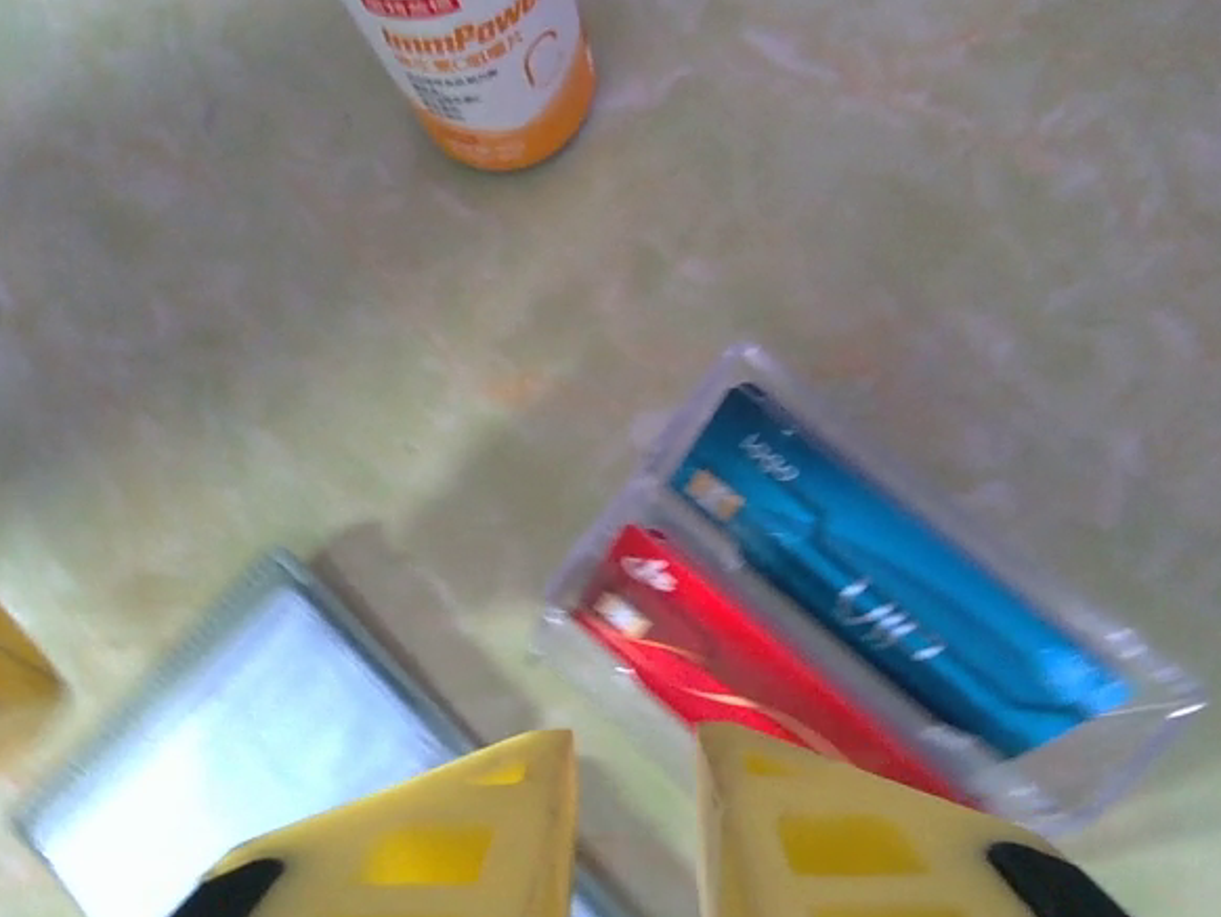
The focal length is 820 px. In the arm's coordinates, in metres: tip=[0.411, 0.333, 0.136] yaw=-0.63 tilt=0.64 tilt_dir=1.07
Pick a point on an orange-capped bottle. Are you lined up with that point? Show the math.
Orange-capped bottle: at (466, 36)
Where the gripper would land, going straight down: (672, 694)
Offset right in the image ≈ -0.037 m
Offset up in the image ≈ 0.139 m
Image right, in the arm's axes = (cos(yaw), sin(yaw)) = (cos(-0.63), sin(-0.63)) = (0.808, -0.589)
Image up, in the arm's axes = (-sin(yaw), cos(yaw)) = (0.589, 0.808)
Move = offset right × image right + offset up × image up = -0.037 × (0.808, -0.589) + 0.139 × (0.589, 0.808) = (0.052, 0.134) m
New position = tip + move = (0.411, 0.333) + (0.052, 0.134) = (0.463, 0.467) m
Distance to move = √(0.052² + 0.134²) = 0.144 m
Lined up (within 0.02 m)? 0.144 ≥ 0.02, so no
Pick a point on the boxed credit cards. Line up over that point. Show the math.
Boxed credit cards: at (865, 571)
Where the gripper would land, going straight down: (672, 694)
Offset right in the image ≈ 0.039 m
Offset up in the image ≈ 0.023 m
Image right, in the arm's axes = (cos(yaw), sin(yaw)) = (cos(-0.63), sin(-0.63)) = (0.808, -0.589)
Image up, in the arm's axes = (-sin(yaw), cos(yaw)) = (0.589, 0.808)
Move = offset right × image right + offset up × image up = 0.039 × (0.808, -0.589) + 0.023 × (0.589, 0.808) = (0.045, -0.004) m
New position = tip + move = (0.411, 0.333) + (0.045, -0.004) = (0.456, 0.329) m
Distance to move = √(0.045² + (-0.004)²) = 0.045 m
Lined up before the move (within 0.02 m)? 0.045 ≥ 0.02, so no
